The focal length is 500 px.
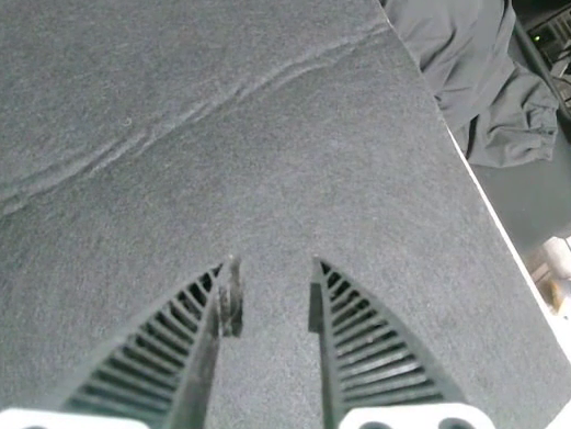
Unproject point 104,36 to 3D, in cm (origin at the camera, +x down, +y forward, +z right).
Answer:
(-10.2, 27.8, -10.3)

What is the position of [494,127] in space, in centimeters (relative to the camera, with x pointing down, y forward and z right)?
(-14.9, 87.3, 35.9)

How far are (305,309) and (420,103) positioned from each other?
17.3 centimetres

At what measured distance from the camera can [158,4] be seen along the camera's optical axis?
29.3 cm

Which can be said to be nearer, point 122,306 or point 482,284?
point 122,306

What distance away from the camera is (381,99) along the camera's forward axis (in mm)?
352

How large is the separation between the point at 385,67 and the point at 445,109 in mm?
474

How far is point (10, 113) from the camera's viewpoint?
252mm

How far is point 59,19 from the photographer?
26.9cm

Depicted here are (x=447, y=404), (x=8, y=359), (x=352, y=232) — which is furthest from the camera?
(x=352, y=232)

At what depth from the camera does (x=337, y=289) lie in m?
0.118

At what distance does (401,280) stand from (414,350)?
0.816ft

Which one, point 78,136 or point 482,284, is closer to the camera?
point 78,136

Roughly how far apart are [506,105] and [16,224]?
832mm

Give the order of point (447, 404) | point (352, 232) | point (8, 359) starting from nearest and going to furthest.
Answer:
point (447, 404) < point (8, 359) < point (352, 232)

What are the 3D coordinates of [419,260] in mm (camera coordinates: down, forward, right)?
(31, 349, 91)

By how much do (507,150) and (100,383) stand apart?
906 mm

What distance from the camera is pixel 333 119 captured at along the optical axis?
335 millimetres

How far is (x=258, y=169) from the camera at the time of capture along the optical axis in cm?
30.7

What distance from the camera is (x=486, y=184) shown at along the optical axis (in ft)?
2.959

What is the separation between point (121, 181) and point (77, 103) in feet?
0.160

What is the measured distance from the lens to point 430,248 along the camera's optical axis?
35.4cm

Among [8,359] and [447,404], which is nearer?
[447,404]
